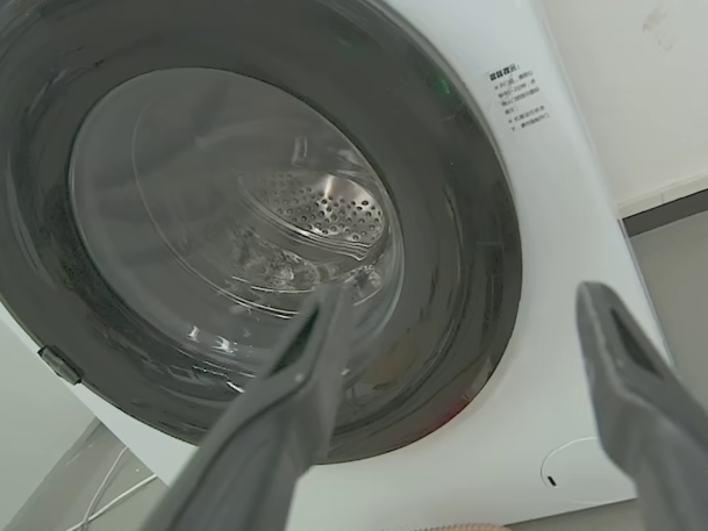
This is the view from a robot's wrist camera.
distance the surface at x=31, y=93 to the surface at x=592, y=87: 0.801 m
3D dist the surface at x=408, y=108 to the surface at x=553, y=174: 0.126 m
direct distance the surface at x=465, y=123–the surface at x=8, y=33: 0.328 m
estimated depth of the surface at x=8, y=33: 0.444 m
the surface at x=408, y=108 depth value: 0.390 m
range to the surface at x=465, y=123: 0.379 m
